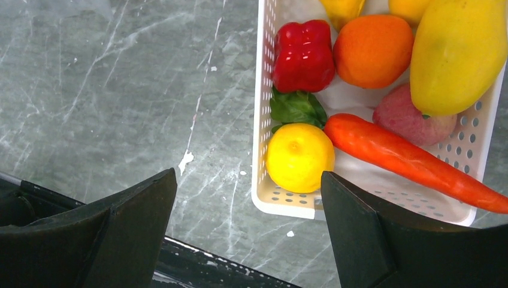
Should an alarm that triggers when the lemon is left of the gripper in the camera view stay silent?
yes
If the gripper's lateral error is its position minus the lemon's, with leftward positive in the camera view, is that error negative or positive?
positive
